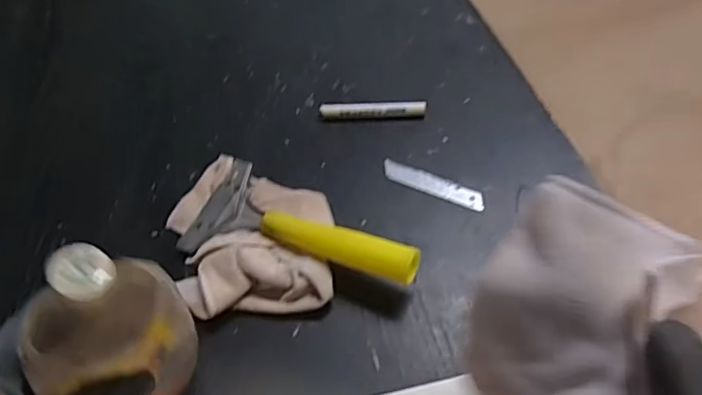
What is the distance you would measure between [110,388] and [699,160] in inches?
58.26

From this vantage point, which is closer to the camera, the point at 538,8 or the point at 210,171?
the point at 210,171

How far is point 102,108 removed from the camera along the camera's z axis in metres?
0.623

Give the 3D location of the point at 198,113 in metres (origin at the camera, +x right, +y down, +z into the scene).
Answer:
(-0.169, -0.093, 0.617)

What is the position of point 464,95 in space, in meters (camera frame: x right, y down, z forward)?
(0.121, -0.109, 0.594)

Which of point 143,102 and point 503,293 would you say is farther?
point 143,102

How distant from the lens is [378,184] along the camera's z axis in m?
0.541

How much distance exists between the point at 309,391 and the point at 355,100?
307 millimetres

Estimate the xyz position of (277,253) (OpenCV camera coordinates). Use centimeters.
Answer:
(-6.3, 4.8, 48.3)

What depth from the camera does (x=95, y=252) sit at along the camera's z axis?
0.292m

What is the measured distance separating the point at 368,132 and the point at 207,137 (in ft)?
0.571

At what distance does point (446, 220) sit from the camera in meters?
0.519

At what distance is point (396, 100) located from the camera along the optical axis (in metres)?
0.599

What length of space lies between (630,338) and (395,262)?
200 millimetres

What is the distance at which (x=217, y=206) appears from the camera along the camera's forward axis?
0.517m

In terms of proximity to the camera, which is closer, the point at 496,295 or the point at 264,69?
the point at 496,295

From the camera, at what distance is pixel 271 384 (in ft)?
1.501

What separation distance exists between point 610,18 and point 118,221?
1601 mm

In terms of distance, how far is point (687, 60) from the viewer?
1716 millimetres

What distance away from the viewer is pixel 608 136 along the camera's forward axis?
1.541m

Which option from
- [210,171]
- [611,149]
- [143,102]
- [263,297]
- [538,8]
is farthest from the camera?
[538,8]

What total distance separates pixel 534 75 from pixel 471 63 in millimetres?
1213

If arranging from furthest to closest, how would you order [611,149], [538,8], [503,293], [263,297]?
1. [538,8]
2. [611,149]
3. [263,297]
4. [503,293]
